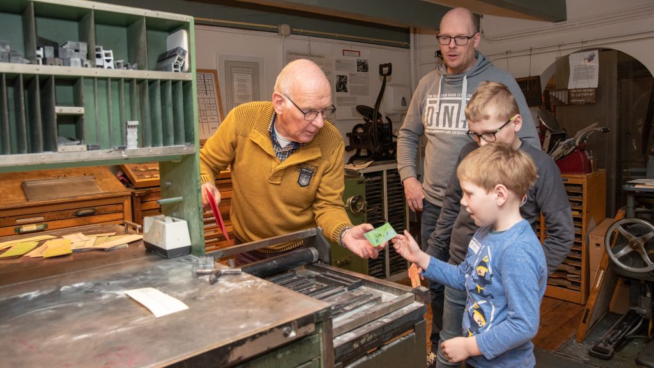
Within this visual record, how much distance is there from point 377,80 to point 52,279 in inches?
166

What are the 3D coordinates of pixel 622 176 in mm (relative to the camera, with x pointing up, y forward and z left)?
(62, 4207, -2485)

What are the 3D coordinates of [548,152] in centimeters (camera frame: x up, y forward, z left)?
(24, 381, -169)

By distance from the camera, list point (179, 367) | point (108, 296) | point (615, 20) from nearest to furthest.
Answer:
point (179, 367), point (108, 296), point (615, 20)

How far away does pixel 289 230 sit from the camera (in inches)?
78.1

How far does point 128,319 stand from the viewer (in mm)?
1027

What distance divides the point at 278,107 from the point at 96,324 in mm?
1043

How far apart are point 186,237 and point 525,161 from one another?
1.01 m

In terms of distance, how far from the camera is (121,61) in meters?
1.29

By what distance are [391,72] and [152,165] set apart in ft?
8.50

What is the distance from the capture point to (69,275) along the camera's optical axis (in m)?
1.36

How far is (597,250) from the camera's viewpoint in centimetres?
350

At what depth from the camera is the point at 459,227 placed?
1.86m

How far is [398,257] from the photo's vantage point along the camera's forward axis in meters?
4.33

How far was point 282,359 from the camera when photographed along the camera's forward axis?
3.42ft

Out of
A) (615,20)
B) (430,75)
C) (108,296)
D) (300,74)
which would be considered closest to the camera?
(108,296)

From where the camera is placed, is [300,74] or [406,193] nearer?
[300,74]

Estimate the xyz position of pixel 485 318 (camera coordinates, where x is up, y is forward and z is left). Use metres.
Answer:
(-0.38, 1.43, -0.45)

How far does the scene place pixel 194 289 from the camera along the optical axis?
1.20 metres

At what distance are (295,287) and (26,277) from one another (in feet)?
2.39

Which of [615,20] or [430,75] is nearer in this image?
[430,75]

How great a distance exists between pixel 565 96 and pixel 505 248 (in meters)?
3.47
